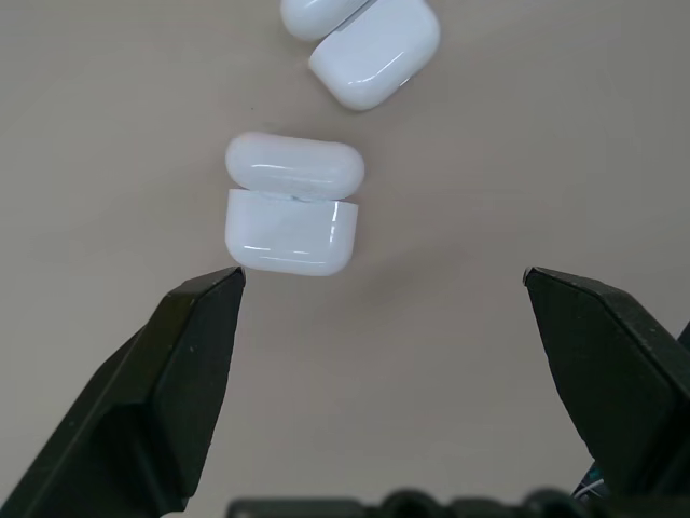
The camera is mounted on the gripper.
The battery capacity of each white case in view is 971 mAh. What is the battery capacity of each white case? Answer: 971 mAh
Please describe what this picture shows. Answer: Two glossy white earbud-style cases lie on a plain beige surface, with the dark jaws of a gripper visible in the foreground.
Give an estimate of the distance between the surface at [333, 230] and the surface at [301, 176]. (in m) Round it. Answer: 0.02m
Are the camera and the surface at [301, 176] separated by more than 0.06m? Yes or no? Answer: yes
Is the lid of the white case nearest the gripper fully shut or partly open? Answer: The lid is partly open.
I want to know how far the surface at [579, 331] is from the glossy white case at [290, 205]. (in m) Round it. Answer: 0.10m
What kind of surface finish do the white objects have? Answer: Smooth and glossy
